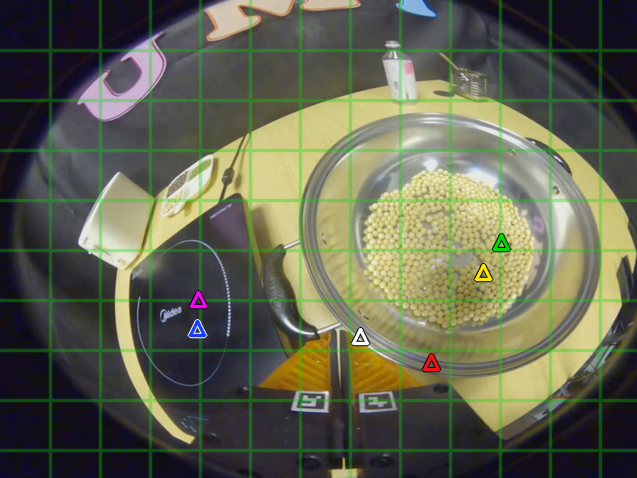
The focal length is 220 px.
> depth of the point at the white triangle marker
I'd estimate 4.7 inches.
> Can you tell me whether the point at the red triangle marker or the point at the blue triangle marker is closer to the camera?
The closer one is the point at the red triangle marker.
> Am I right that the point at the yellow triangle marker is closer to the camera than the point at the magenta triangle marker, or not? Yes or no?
yes
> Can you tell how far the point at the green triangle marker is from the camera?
6.3 inches from the camera.
